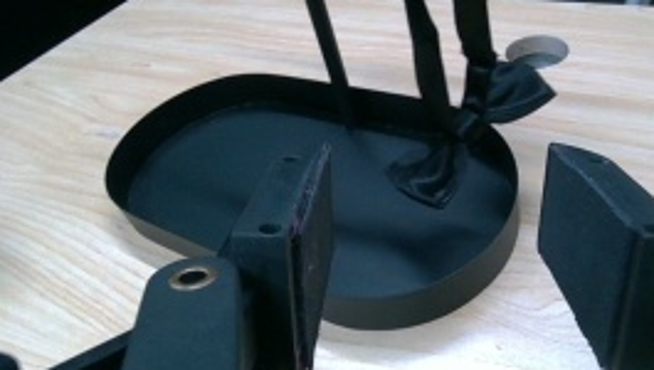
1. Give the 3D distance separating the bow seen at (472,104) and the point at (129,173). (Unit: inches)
10.6 inches
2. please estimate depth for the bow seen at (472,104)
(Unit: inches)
10.6 inches
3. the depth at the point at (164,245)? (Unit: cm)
35.8 centimetres
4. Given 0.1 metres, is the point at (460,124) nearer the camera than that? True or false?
false
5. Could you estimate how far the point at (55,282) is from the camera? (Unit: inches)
14.6 inches
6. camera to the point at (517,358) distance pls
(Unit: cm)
24.2 centimetres
